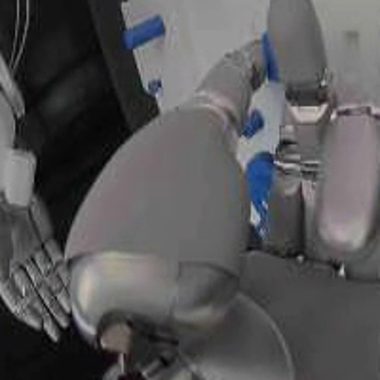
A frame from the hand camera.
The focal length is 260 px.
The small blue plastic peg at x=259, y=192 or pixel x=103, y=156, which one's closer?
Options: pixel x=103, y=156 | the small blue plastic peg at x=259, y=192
the small blue plastic peg at x=259, y=192

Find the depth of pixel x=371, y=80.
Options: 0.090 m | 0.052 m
0.090 m

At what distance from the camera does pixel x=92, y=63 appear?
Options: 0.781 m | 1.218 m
1.218 m

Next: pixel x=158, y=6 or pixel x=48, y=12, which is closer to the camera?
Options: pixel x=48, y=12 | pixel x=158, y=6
pixel x=158, y=6

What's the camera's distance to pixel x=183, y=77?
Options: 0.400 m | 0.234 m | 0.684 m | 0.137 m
0.234 m

